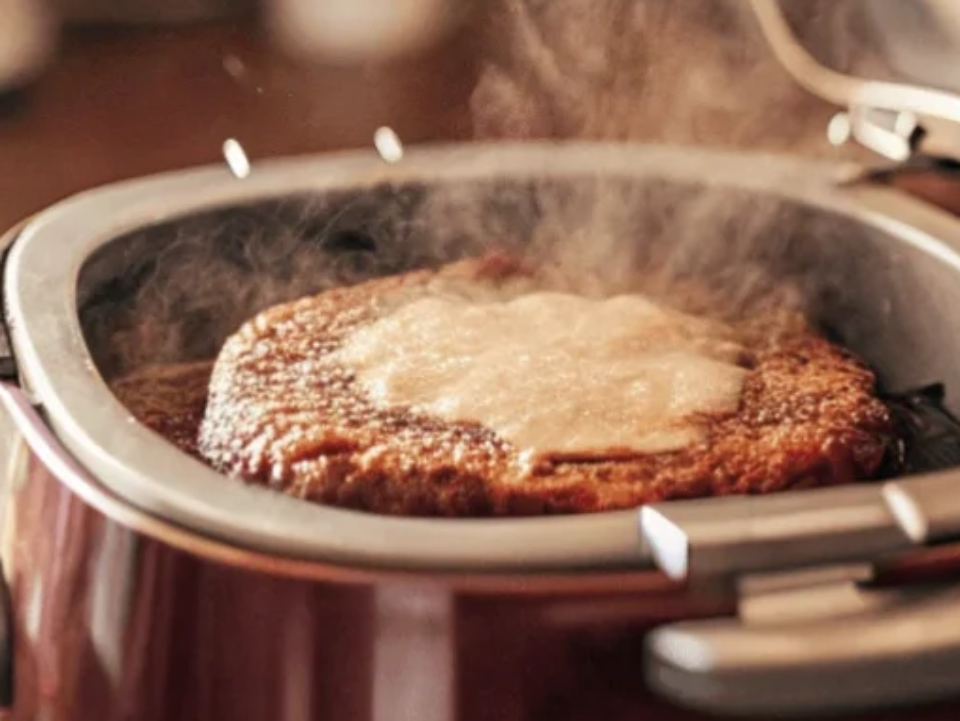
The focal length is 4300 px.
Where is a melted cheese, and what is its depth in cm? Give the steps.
Location: (553, 370)
Edge pixels: (340, 352), (742, 385)
Span in the image = sqrt((742 - 340)**2 + (385 - 352)**2) = 403 px
Real span ~ 9.7 cm
Distance = focal length * real span / span in the image = 4300 * 9.7 / 403 = 103.5 cm
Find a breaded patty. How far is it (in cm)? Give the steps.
Location: (485, 470)
Edge pixels: (119, 395), (891, 425)
Span in the image = sqrt((891 - 119)**2 + (425 - 395)**2) = 773 px
Real span ~ 18.1 cm
Distance = focal length * real span / span in the image = 4300 * 18.1 / 773 = 100.7 cm
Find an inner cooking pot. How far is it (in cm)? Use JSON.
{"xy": [600, 231], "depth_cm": 115.1}
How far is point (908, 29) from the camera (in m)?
1.160
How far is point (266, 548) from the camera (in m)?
0.916
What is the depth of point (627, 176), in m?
1.146
